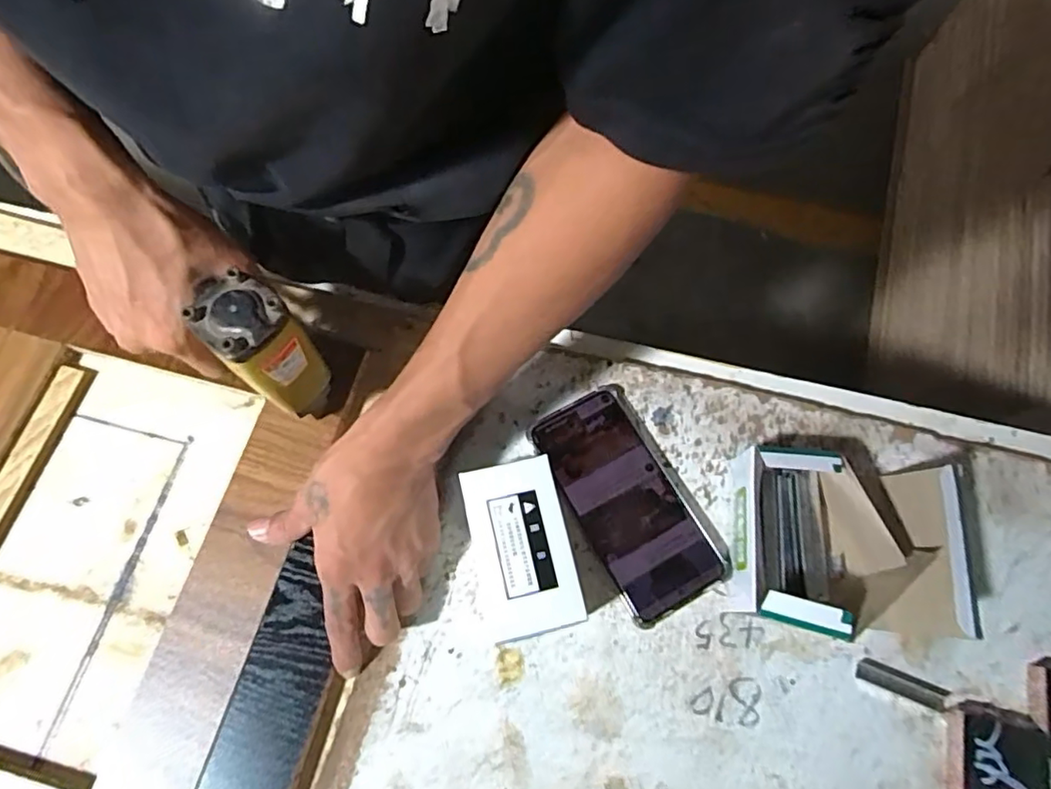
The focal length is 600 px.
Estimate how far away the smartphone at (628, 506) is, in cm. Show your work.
Opposite edges: (571, 403), (689, 601)
Actual size parallel to the image plane ≈ 16.8 cm
Size in the image = √((689 - 571)² + (601 - 403)²) = 230 px
Distance = focal length × actual size / size in the image = 600 × 16.8 / 230 = 43.8 cm
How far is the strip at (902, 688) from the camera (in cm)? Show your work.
Opposite edges: (856, 665), (945, 702)
Actual size parallel to the image plane ≈ 6.5 cm
Size in the image = √((945 - 856)² + (702 - 665)²) = 96 px
Distance = focal length × actual size / size in the image = 600 × 6.5 / 96 = 40.6 cm
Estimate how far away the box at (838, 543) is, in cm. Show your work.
Opposite edges: (728, 542), (967, 542)
Actual size parallel to the image plane ≈ 16.1 cm
Size in the image = 967 - 728 = 239 px
Distance = focal length × actual size / size in the image = 600 × 16.1 / 239 = 40.4 cm
